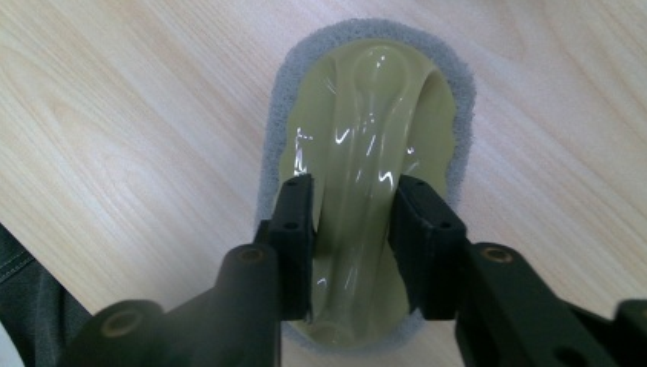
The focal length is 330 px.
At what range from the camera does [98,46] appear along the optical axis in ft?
0.526

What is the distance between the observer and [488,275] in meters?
0.063

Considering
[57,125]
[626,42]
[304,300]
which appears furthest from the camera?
[57,125]

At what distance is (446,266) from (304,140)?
62mm

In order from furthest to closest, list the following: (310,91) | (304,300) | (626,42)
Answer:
(626,42)
(310,91)
(304,300)

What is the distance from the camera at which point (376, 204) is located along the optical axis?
3.72 inches

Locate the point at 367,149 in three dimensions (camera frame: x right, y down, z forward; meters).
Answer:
(0.012, -0.009, 0.092)

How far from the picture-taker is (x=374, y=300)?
106mm

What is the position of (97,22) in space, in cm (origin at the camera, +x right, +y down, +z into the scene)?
(-10.9, -7.8, 15.9)

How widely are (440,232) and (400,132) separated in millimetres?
31

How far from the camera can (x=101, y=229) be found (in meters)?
0.172

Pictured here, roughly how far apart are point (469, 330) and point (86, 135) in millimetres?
187

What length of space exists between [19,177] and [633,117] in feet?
0.961

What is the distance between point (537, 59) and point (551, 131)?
1.22 inches

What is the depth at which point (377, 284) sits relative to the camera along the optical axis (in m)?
0.104

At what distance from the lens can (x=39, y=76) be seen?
0.166 m

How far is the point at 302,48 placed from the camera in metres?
0.141

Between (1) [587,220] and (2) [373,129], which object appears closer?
(2) [373,129]

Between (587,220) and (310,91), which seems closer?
(310,91)

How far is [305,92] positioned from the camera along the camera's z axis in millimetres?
114

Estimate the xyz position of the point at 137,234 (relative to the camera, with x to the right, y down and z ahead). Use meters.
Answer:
(-0.096, 0.026, 0.171)

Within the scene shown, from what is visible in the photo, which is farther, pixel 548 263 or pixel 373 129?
pixel 548 263

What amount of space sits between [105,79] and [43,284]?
0.720 ft
